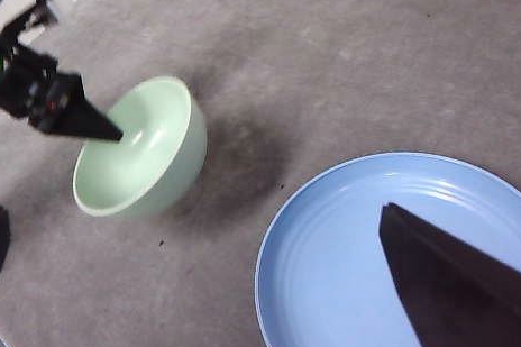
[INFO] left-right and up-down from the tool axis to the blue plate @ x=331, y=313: Right: 4 in, then down: 8 in
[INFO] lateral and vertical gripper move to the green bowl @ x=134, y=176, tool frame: Left: 2 in, then down: 7 in
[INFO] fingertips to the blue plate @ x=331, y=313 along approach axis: 7 in
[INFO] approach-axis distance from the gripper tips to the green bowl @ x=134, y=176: 13 in
